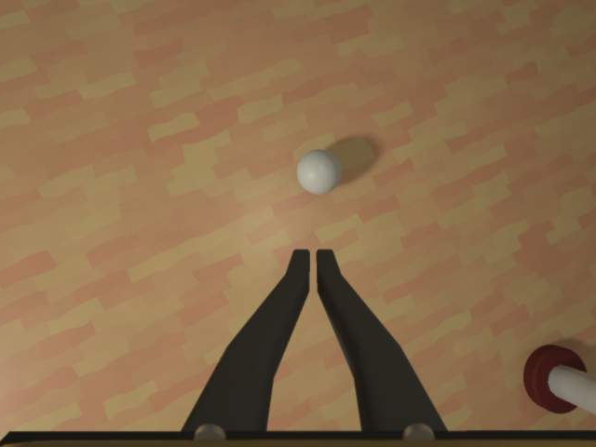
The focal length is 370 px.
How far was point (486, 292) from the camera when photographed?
0.522 m

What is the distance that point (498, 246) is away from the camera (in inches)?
20.91

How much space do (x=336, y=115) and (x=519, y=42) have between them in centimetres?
32.1

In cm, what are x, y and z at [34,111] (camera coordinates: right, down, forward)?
(-31.3, -13.3, 45.6)

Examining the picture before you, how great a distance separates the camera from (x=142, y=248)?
46.1cm

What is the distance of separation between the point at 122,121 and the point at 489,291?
540mm

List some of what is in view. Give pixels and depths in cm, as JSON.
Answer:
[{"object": "ball", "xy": [319, 171], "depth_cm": 44.4}]

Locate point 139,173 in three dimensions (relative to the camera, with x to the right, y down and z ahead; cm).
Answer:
(-19.5, -6.1, 46.8)

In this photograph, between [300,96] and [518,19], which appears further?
[518,19]

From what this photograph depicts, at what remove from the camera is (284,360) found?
1.554 feet

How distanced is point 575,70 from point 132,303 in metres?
0.732

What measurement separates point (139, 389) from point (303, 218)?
0.931 feet

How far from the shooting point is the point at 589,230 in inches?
21.89

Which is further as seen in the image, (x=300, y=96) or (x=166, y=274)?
(x=300, y=96)

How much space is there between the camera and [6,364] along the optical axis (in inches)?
16.91

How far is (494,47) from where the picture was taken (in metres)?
0.558

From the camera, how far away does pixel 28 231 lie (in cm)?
44.4
